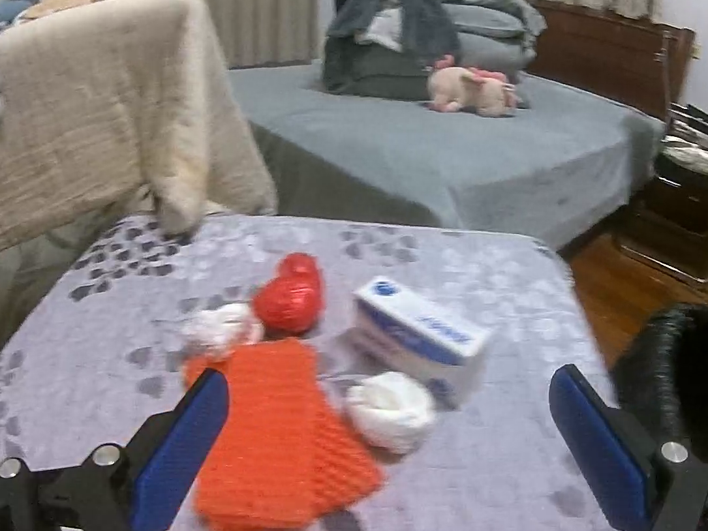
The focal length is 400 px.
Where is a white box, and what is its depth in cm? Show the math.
Location: (405, 329)
Edge pixels: (355, 308), (479, 373)
Size in pixels = √((479 - 355)² + (373 - 308)²) = 140 px
Actual size ≈ 10.3 cm
Depth = focal length × actual size / size in pixels = 400 × 10.3 / 140 = 29.4 cm
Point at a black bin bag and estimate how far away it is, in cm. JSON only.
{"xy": [702, 376], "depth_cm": 31.6}
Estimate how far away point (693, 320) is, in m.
0.315
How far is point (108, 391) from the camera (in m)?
0.247
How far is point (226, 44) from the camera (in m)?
2.096
